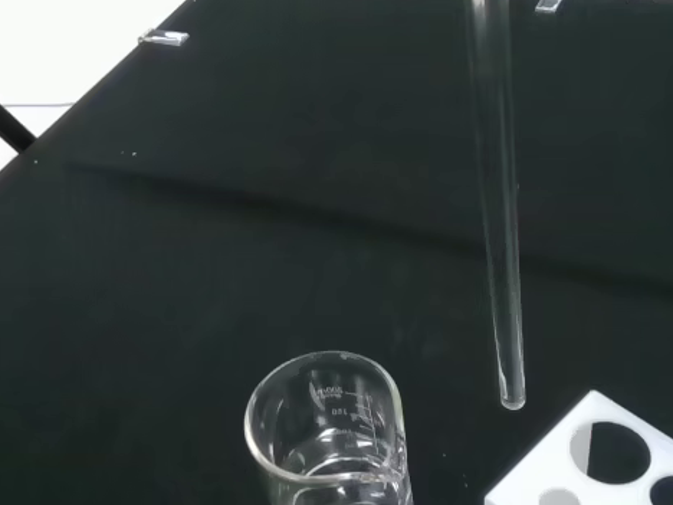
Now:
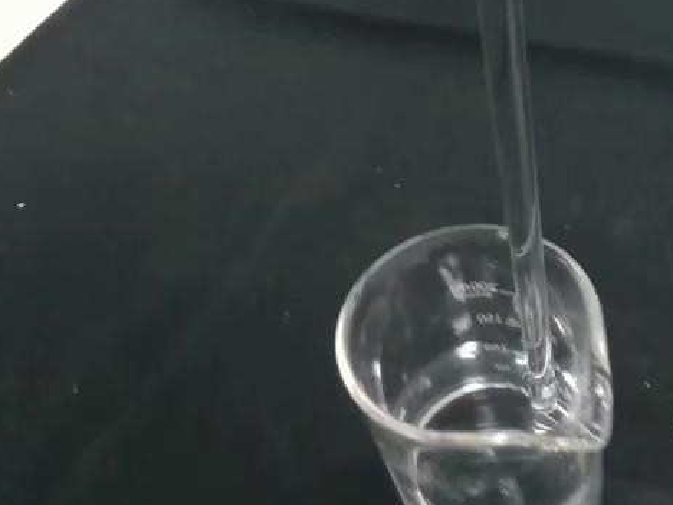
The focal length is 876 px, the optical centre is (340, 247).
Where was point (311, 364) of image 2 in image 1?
[215, 454]
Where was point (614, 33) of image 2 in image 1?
[423, 213]
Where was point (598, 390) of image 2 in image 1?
[400, 449]
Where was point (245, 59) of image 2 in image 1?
[154, 225]
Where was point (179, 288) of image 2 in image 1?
[110, 403]
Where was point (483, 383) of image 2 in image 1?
[337, 457]
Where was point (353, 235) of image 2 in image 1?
[243, 359]
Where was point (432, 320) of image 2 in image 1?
[303, 414]
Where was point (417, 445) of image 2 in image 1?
[297, 486]
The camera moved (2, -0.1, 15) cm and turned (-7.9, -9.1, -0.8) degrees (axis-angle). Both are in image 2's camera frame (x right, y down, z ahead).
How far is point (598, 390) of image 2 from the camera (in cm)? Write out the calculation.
Same point in image 1: (400, 449)
Lens distortion: small
With the camera's turn undone = (400, 449) rotated by (7.9, 9.1, 0.8) degrees = (538, 330)
Parallax in x = 538 - 598 = -60 px
Pixels from centre = 538 - 340 = 198 px
Depth = (focal length · move right - pixels from centre · move ahead) / parallax = (876 · 2 - 198 · 15) / (-60) = (1752 - 2970) / (-60) = -1218 / (-60) = 20.3 cm
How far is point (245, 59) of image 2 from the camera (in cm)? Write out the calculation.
Same point in image 1: (154, 225)
Lens distortion: small
With the camera's turn undone = (154, 225) rotated by (7.9, 9.1, 0.8) degrees = (296, 103)
Parallax in x = 296 - 245 = 51 px
Pixels from centre = 296 - 340 = -44 px
Depth = (focal length · move right - pixels from centre · move ahead) / parallax = (876 · 2 - (-44) · 15) / 51 = (1752 - (-660)) / 51 = 2412 / 51 = 47.3 cm
